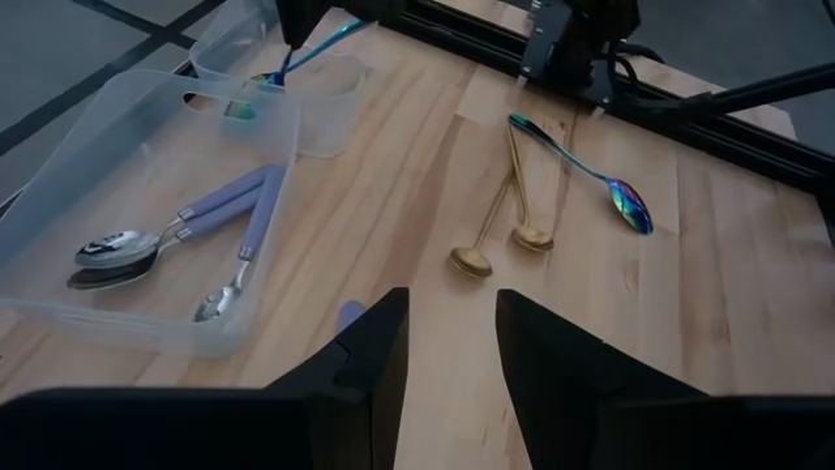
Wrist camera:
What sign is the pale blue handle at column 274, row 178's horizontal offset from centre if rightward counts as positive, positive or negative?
Negative
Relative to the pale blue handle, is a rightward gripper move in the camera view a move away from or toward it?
Away from
